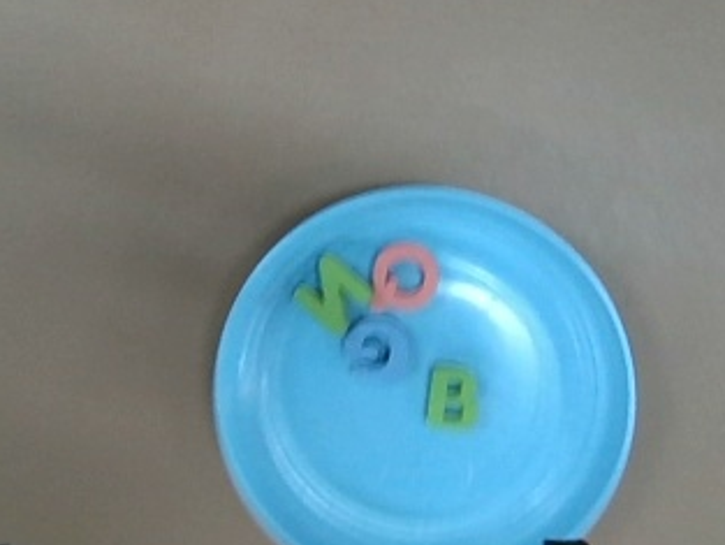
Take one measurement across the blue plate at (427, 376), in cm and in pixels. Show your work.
Actual size ≈ 19.7 cm
Edges: (216, 394), (633, 394)
Size in the image = 633 - 216 = 417 px
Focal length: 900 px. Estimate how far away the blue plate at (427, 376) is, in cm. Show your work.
Distance = focal length × actual size / size in the image = 900 × 19.7 / 417 = 42.5 cm
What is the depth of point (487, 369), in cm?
43.9
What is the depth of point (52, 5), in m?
0.456
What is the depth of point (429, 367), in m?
0.441
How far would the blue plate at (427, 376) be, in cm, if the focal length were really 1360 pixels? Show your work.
Distance = focal length × actual size / size in the image = 1360 × 19.7 / 417 = 64.2 cm
